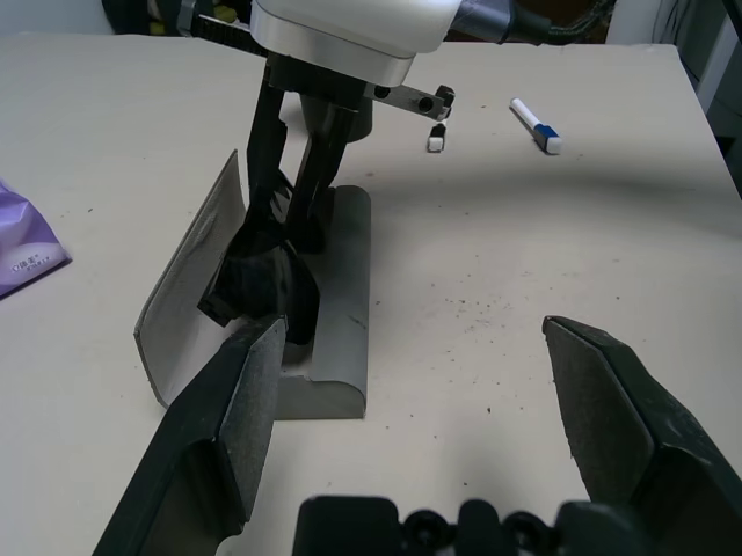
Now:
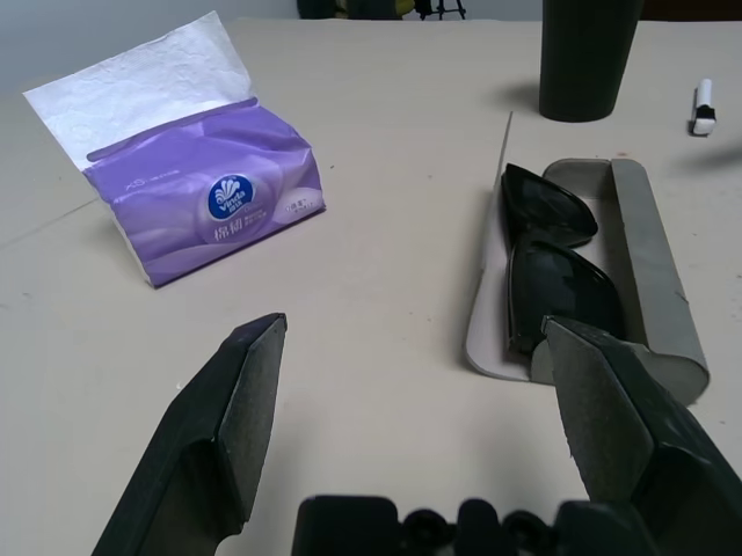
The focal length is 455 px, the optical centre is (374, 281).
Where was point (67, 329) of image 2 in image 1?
out of view
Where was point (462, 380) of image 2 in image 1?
hidden
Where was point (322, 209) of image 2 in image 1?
[67, 260]
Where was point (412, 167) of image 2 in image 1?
[173, 203]
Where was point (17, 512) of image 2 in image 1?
out of view
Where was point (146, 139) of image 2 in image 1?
out of view
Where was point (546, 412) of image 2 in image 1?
hidden
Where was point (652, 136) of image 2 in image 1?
[398, 154]
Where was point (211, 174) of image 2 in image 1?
out of view
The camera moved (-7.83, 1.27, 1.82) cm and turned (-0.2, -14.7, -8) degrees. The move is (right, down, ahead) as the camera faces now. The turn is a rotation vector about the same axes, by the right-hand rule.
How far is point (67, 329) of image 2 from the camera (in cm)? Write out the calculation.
Same point in image 1: out of view, so can't triangulate
Depth ≈ 24.0 cm
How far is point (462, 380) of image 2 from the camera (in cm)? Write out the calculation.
Same point in image 1: hidden, so can't triangulate
Depth ≈ 18.4 cm
